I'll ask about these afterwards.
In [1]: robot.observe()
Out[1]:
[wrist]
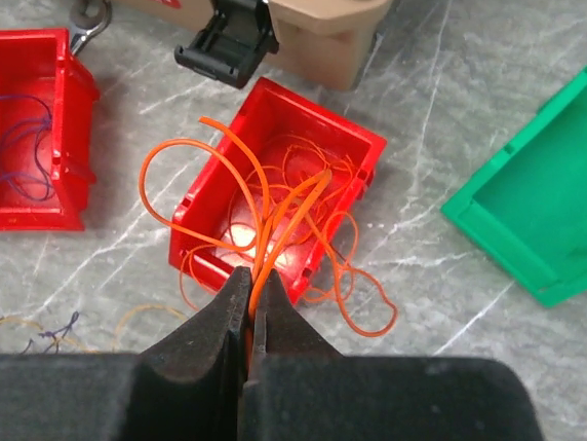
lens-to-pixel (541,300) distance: 37.9 cm.
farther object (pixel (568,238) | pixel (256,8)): Pixel (568,238).
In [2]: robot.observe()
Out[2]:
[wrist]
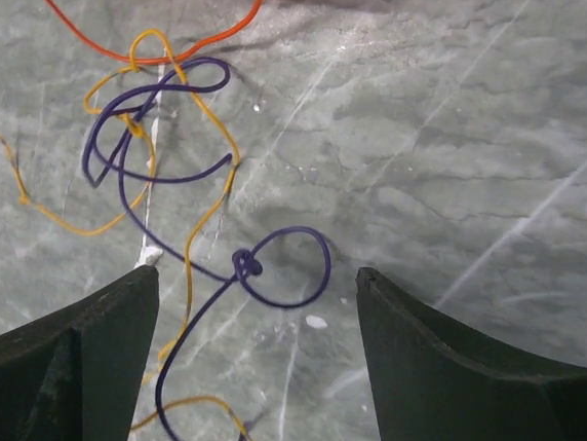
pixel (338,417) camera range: 17.8 cm.
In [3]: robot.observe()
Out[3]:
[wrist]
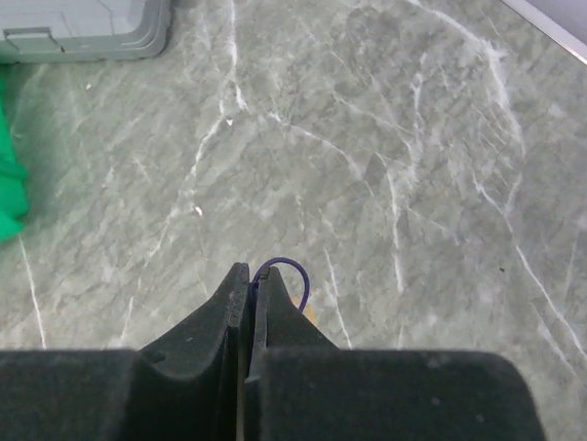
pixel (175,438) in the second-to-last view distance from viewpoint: 22.4 cm.
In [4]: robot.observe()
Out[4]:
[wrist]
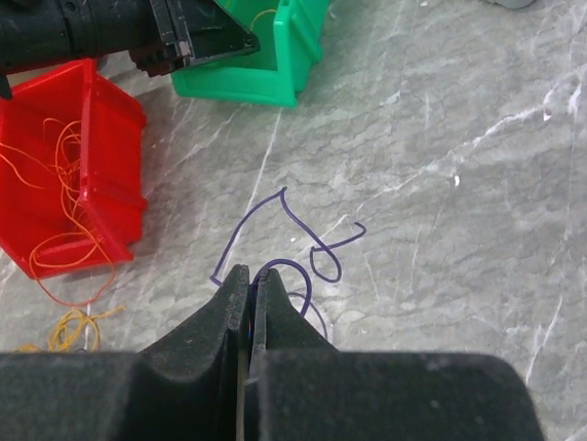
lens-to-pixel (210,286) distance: 37.5 cm.
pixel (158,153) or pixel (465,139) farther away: Pixel (158,153).
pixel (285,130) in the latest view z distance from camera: 38.5 cm.
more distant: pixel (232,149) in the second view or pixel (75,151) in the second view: Pixel (75,151) in the second view.
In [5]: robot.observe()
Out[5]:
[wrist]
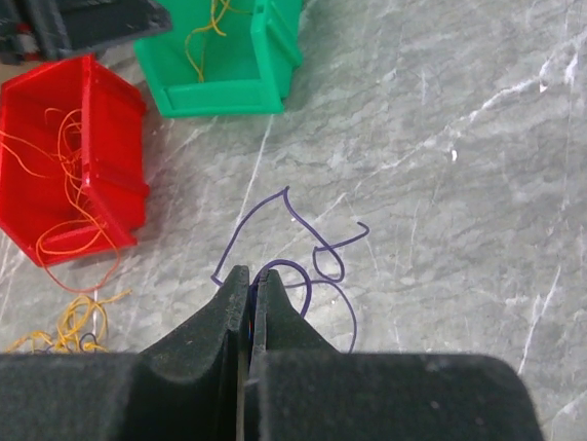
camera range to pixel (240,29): 42.1 cm.
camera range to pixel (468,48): 33.6 cm.
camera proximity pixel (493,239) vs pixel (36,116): Pixel (493,239).
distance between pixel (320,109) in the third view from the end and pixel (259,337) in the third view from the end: 26.7 cm.
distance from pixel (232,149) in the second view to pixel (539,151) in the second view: 10.0 cm.
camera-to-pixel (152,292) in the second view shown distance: 13.7 cm.
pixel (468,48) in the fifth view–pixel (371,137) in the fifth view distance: 9.5 cm.
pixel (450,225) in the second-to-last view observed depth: 31.8 cm.
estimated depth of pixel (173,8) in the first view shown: 41.7 cm.
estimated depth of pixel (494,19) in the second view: 12.2 cm.
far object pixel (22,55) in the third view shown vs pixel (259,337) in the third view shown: Pixel (22,55) in the third view shown.
